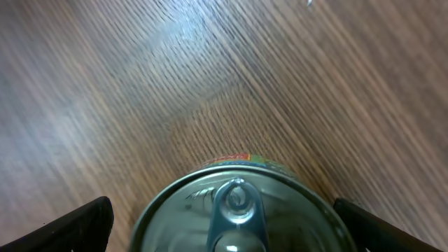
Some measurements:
Q: how much distance between gripper fingers and the metal can at (239, 206)
Use a full sentence.
A: The metal can at (239, 206) lies roughly 26 millimeters from the fingertips.
